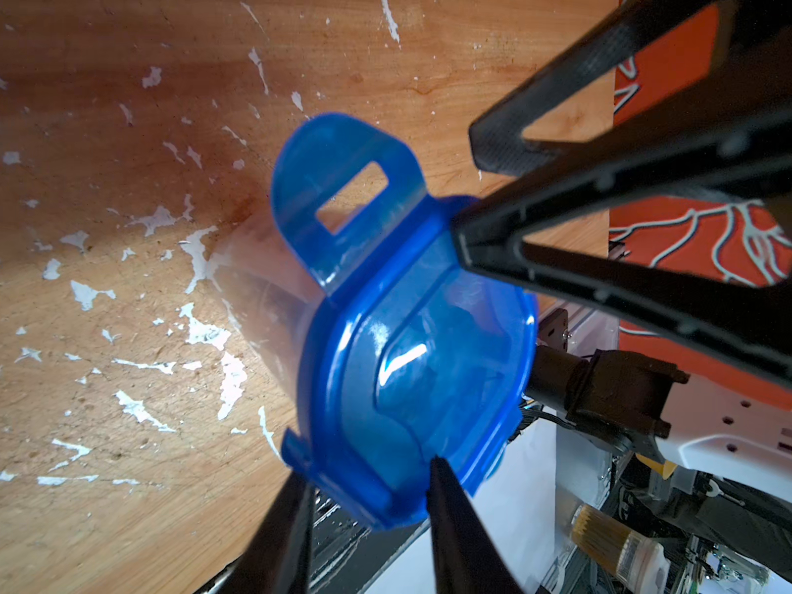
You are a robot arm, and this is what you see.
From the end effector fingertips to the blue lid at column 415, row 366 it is 3.2 centimeters.
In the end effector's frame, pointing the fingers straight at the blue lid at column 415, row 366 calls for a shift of 1.2 centimeters to the right and 2.7 centimeters up.
